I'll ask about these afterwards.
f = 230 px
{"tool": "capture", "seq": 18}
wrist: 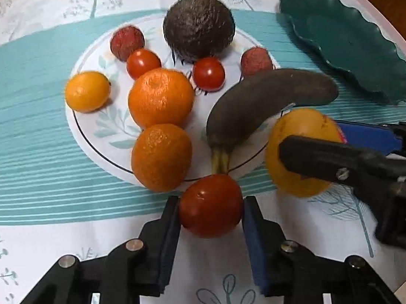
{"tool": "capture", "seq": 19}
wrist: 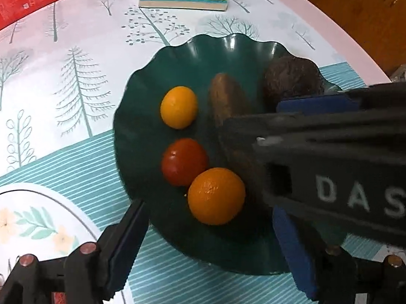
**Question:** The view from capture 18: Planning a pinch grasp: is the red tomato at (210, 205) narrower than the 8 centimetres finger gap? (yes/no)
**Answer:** yes

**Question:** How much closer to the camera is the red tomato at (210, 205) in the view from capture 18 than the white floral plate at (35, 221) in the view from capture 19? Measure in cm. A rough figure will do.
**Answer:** 4 centimetres

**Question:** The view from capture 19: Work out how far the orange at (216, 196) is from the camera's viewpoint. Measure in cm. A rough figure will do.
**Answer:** about 14 centimetres

